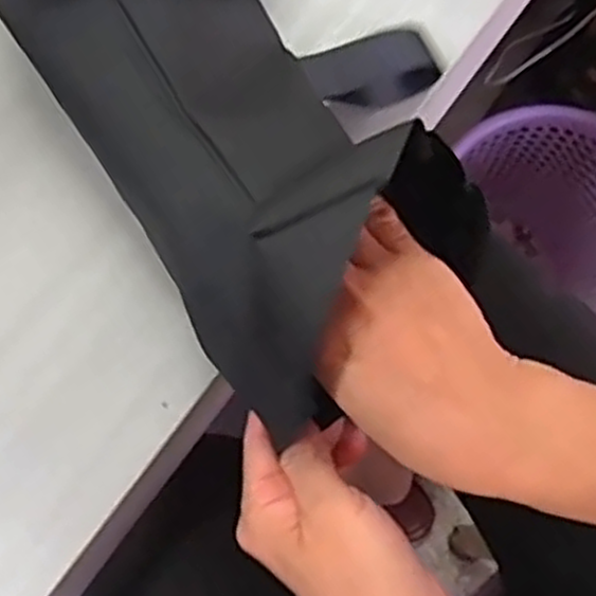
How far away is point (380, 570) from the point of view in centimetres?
34.1

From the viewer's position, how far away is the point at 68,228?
42.0cm

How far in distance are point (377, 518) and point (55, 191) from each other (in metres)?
0.228

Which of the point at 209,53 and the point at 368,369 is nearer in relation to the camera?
the point at 368,369

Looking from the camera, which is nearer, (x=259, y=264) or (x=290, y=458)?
(x=259, y=264)

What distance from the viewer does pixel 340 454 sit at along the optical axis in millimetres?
422

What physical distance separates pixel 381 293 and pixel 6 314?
19.3 centimetres

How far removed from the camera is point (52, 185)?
1.391 ft

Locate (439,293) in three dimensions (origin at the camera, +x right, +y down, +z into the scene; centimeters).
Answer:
(5.8, -0.2, 35.1)

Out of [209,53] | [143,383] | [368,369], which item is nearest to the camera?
[368,369]

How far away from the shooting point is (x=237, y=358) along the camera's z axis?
36.1cm

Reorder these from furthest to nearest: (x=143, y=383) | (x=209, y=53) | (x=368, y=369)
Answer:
1. (x=143, y=383)
2. (x=209, y=53)
3. (x=368, y=369)

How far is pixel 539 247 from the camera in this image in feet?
3.843

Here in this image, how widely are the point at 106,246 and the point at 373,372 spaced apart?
0.532 ft

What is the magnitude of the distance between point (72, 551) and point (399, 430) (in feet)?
0.550

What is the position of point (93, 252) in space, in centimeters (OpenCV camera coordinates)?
(-10.4, -2.3, 41.9)

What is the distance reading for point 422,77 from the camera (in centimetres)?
43.6

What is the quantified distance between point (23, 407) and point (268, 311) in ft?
0.472

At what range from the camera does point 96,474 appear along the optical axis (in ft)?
1.303

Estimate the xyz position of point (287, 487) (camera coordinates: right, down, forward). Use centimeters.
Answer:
(-0.5, 8.5, 37.3)

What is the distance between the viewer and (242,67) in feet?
1.251

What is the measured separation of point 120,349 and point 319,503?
12.8 centimetres

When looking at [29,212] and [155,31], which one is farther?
[29,212]
